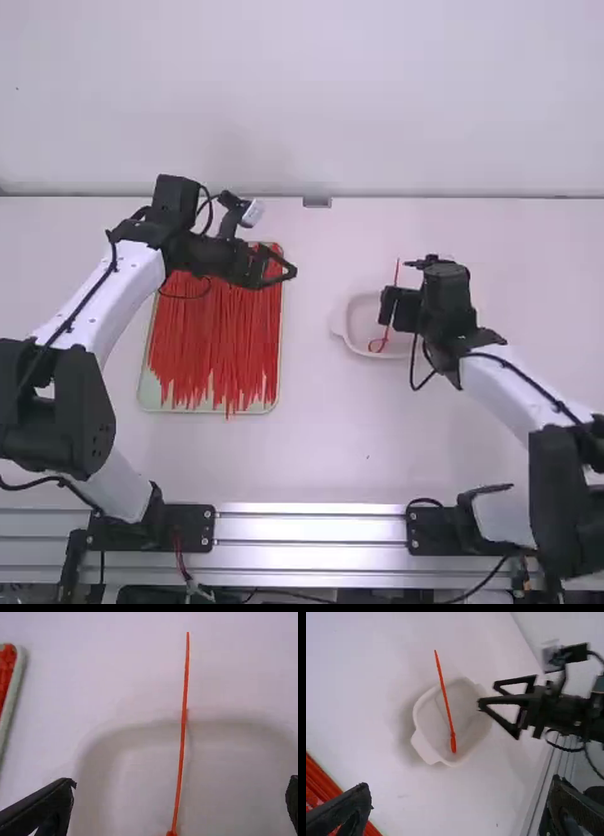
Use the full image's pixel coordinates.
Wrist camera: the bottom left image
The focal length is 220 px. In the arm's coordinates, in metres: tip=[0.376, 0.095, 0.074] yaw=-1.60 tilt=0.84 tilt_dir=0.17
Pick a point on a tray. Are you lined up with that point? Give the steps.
Tray: at (12, 696)
Going straight down, the gripper lands at: (210, 791)
Gap right in the image: about -0.234 m
Gap up in the image: about 0.110 m
Image right, in the arm's axes = (cos(yaw), sin(yaw)) = (cos(-1.60), sin(-1.60)) = (-0.029, -1.000)
Image up, in the arm's axes = (-sin(yaw), cos(yaw)) = (1.000, -0.029)
Move = gap right * image right + gap up * image up = -0.234 * (-0.029, -1.000) + 0.110 * (1.000, -0.029) = (0.117, 0.231) m
Goal = tip + move = (0.376, 0.095) + (0.117, 0.231) = (0.493, 0.326) m
Length of the move = sqrt(0.117^2 + 0.231^2) = 0.259 m
Lined up (within 0.02 m)? 0.259 >= 0.02, so no
